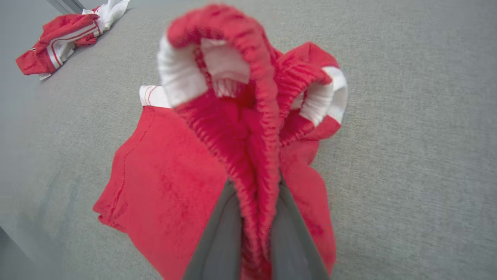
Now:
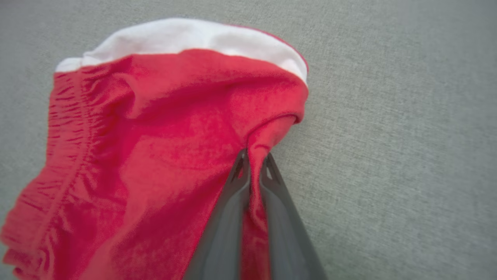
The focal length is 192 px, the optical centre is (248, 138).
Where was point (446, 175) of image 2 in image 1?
[400, 129]
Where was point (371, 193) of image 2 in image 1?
[343, 148]
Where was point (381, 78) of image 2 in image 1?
[347, 69]
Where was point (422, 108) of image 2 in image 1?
[380, 85]
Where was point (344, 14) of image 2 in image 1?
[319, 27]
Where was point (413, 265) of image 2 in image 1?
[377, 192]
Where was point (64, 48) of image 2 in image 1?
[127, 86]
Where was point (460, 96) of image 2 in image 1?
[412, 71]
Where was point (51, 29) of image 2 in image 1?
[115, 75]
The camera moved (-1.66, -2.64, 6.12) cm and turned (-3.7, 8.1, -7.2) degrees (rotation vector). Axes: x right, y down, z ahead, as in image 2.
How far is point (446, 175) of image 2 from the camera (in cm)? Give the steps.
Match in image 1: (400, 129)
Lens distortion: too large to triangulate
Estimated depth ~ 11.2 cm
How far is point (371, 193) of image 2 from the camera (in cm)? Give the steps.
Match in image 1: (343, 148)
Lens distortion: small
Without the rotation = (343, 148) rotated by (3.7, -8.1, 7.2) degrees = (310, 145)
Parallax in x = 310 - 371 = -61 px
Pixels from centre = 310 - 248 = 62 px
Depth = (focal length * move right - pixels from centre * move ahead) / parallax = (192 * (-1.66) - 62 * 6.12) / (-61) = (-318.72 - 379.44) / (-61) = -698.16 / (-61) = 11.4 cm
